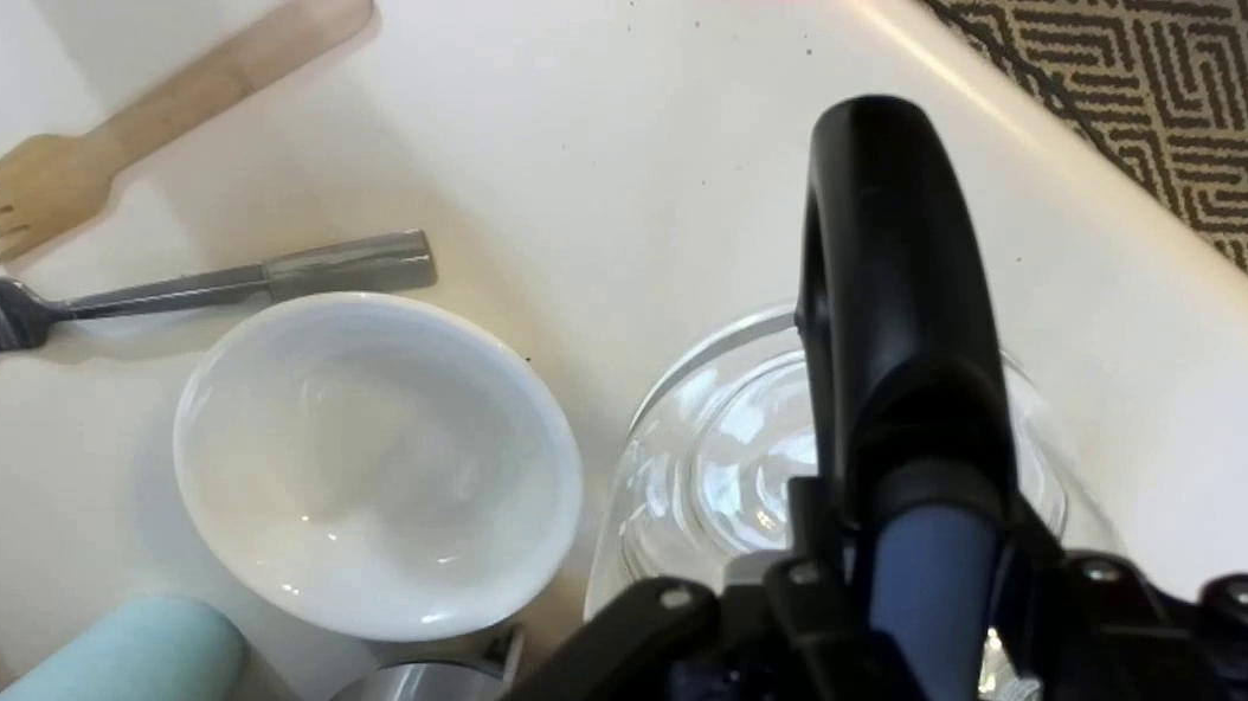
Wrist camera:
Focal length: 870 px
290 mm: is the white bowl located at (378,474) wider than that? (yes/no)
No.
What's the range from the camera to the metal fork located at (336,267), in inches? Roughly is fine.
12
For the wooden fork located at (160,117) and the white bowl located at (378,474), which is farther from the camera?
white bowl
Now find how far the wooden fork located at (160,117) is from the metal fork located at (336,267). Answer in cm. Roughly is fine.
7
